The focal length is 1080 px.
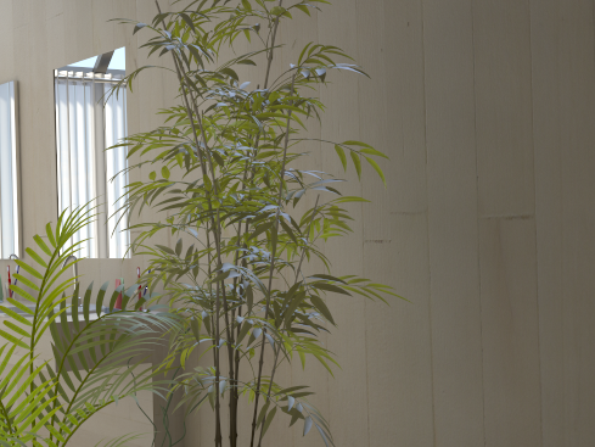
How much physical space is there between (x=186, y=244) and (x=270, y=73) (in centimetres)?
78

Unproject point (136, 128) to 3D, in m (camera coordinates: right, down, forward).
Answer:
(-0.64, -0.38, 4.28)

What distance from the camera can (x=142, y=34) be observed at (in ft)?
13.9

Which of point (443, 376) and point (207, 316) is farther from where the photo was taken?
point (443, 376)

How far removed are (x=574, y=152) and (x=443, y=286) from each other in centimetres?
55

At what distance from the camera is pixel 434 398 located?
10.0 ft

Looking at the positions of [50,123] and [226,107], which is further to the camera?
[50,123]

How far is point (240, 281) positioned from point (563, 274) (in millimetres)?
824

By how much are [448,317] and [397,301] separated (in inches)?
7.8

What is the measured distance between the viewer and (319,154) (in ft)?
11.2

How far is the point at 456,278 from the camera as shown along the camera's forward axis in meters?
2.99

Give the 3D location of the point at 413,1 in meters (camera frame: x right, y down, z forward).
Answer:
(0.32, -0.62, 3.10)

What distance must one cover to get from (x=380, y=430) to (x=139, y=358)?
1090 millimetres

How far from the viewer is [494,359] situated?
9.48 feet

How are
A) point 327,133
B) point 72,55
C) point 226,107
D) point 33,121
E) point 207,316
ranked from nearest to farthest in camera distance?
point 226,107, point 207,316, point 327,133, point 72,55, point 33,121

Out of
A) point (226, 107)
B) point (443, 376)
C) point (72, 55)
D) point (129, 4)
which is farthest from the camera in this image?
point (72, 55)

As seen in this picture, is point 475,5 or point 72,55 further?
point 72,55

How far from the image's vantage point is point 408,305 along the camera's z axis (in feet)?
10.3

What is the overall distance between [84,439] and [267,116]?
7.32 feet

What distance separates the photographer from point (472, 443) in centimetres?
295

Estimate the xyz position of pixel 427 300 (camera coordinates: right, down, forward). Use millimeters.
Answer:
(360, 215, 3071)

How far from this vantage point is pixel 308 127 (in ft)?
11.3

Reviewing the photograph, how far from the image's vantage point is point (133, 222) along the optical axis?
4.31 m
